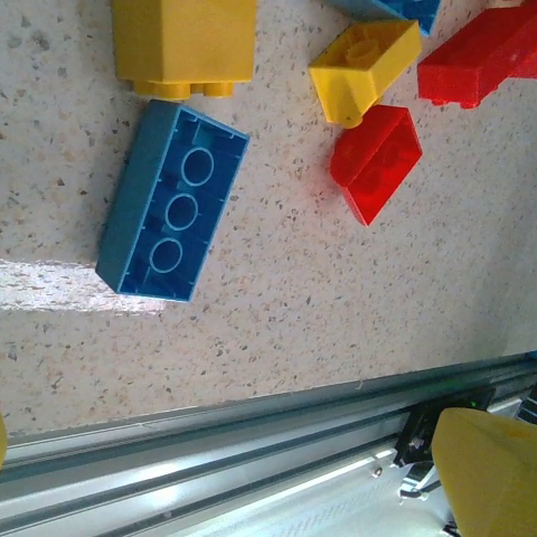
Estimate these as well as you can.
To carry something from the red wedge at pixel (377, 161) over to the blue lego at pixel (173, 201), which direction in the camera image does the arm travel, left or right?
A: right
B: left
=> B
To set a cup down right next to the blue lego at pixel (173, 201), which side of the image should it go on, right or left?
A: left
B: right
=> A
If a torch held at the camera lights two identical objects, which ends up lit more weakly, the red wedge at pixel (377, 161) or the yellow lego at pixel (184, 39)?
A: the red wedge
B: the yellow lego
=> A
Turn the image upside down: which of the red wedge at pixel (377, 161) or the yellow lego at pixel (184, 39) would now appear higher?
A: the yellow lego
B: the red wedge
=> B
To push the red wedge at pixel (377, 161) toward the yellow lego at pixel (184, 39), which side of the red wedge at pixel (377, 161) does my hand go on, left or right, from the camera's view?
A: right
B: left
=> A
